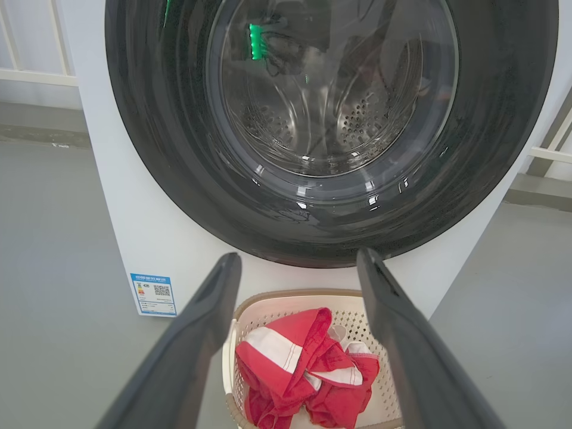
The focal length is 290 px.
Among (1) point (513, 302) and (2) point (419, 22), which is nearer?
(2) point (419, 22)

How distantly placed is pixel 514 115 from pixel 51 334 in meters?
0.76

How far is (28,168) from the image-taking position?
88.2 cm

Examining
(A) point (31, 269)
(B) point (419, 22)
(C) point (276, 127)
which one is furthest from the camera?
(A) point (31, 269)

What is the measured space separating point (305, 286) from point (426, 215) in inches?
9.30

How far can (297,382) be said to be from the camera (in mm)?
389

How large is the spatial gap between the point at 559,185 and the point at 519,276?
2.530 feet

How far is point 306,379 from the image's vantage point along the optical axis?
39.8cm

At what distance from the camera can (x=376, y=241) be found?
0.41m

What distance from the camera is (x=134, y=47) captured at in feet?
0.93

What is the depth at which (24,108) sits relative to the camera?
108.1 centimetres

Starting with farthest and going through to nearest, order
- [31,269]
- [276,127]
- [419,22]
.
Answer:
[31,269], [276,127], [419,22]

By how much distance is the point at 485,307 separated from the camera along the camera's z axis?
68.0cm

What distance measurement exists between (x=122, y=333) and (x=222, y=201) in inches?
13.31

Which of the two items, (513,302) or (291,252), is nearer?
(291,252)

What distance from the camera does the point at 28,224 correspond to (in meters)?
0.70

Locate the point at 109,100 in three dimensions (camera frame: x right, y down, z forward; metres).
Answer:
(-0.198, -0.128, 0.336)

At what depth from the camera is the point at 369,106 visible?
366 millimetres

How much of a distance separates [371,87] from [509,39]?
0.15 m

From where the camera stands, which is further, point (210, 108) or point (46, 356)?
point (46, 356)

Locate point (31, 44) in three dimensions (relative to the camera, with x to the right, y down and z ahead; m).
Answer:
(-0.834, -0.556, 0.952)

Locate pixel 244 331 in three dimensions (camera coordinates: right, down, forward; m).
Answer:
(-0.063, 0.182, 0.460)
